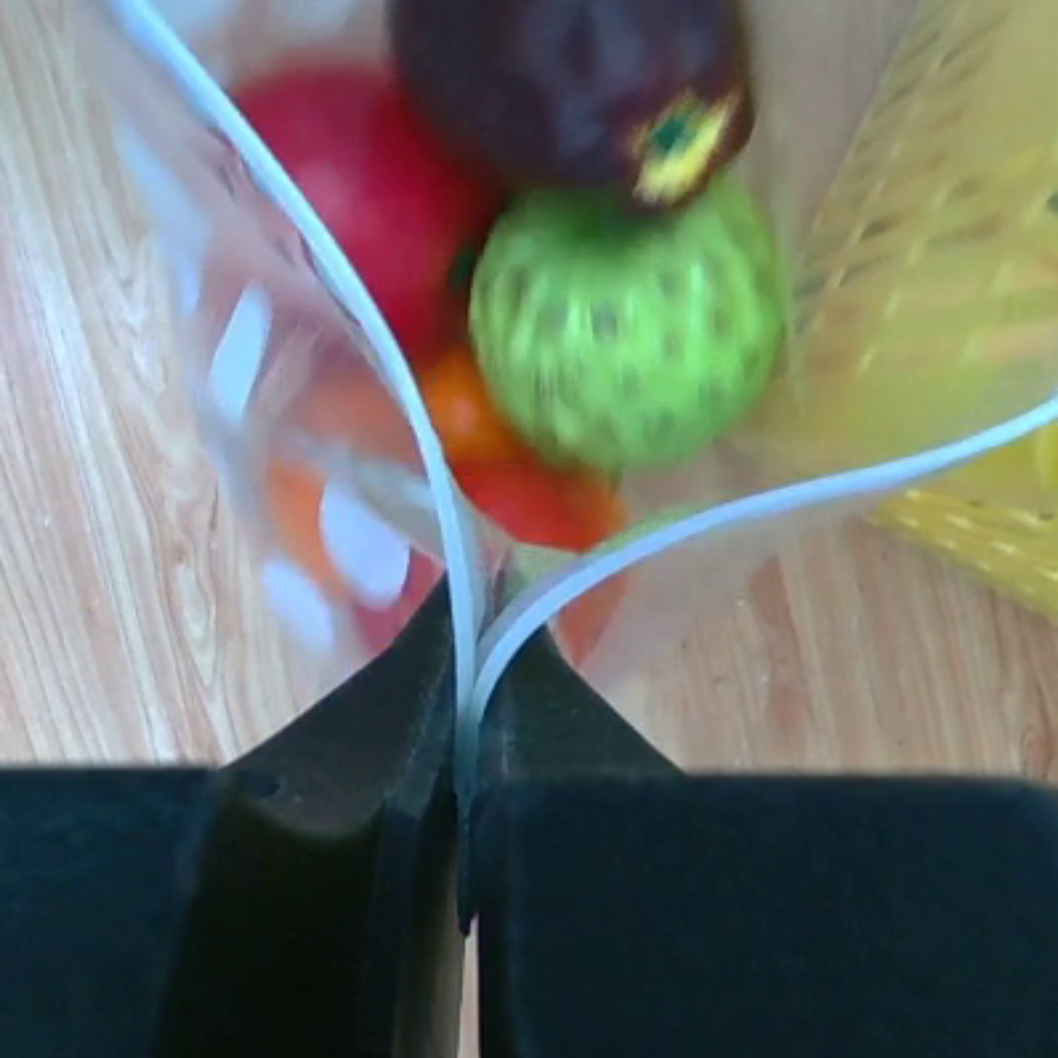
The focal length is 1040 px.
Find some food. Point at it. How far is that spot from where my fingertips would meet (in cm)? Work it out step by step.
Where the fingertips would meet: at (484, 597), depth ≈ 14.9 cm
Food: at (564, 9), depth ≈ 18.6 cm
Ahead = object depth − fingertip depth = 18.6 − 14.9 = 3.7 cm
Right of the fingertips ≈ 1.3 cm
Down from the fingertips ≈ -10.1 cm
Distance = √(ahead² + right² + down²) = √(3.7² + 1.3² + (-10.1)²) = 10.8 cm
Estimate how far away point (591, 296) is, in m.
0.22
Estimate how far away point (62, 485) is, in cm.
32.3
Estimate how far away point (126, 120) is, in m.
0.33
